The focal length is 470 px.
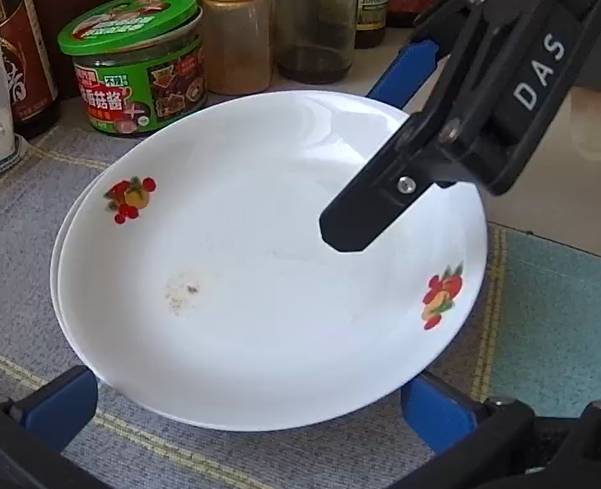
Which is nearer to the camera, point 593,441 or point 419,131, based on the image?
point 593,441

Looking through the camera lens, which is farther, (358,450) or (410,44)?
(410,44)

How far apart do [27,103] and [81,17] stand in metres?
0.079

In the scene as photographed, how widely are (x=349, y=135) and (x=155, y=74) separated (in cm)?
15.0

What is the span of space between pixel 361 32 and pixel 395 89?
23.5cm

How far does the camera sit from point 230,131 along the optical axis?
0.727 ft

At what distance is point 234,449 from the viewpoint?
0.557ft

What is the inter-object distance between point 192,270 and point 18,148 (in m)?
0.199

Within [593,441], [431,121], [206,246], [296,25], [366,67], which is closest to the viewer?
[593,441]

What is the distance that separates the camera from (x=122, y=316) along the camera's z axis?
166 mm

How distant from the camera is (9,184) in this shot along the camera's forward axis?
10.94 inches

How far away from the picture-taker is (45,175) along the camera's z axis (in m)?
0.284

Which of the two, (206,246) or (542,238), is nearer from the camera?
(206,246)

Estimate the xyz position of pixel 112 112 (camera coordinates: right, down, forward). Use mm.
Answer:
(-129, -93, 301)

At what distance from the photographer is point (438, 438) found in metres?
0.112

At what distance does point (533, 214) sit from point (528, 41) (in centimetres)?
20.9

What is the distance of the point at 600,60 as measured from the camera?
14.2cm

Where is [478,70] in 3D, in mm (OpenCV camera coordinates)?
(43, -41, 103)

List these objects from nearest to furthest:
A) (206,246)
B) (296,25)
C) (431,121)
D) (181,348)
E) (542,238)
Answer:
1. (431,121)
2. (181,348)
3. (206,246)
4. (542,238)
5. (296,25)

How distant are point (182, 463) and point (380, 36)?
16.44 inches

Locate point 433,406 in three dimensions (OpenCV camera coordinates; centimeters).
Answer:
(3.6, 4.2, 11.6)

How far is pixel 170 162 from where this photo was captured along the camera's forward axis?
0.696 feet

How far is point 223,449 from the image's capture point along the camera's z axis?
0.556ft
